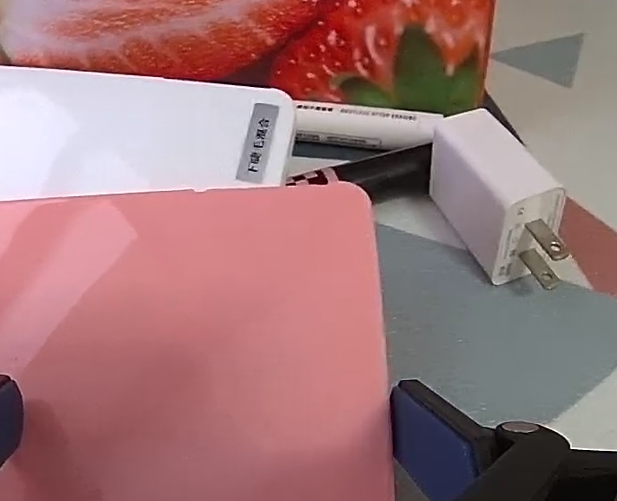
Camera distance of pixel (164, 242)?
6.0 in
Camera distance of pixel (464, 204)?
8.7 in
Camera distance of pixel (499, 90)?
11.7 in
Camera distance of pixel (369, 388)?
5.5 in
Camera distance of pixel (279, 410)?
5.4 in
